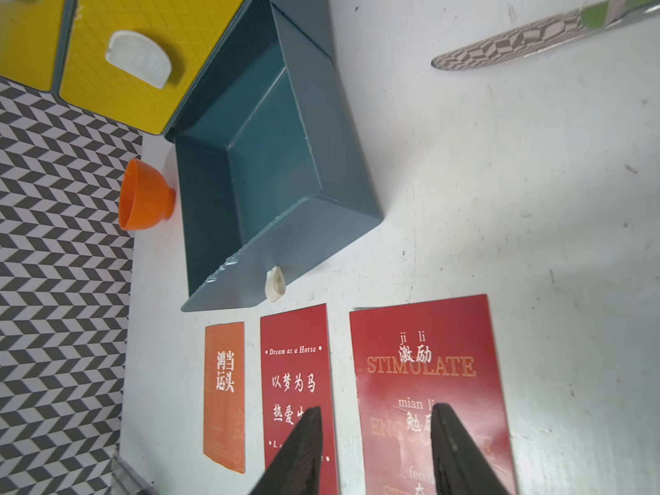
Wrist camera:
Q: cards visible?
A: Yes
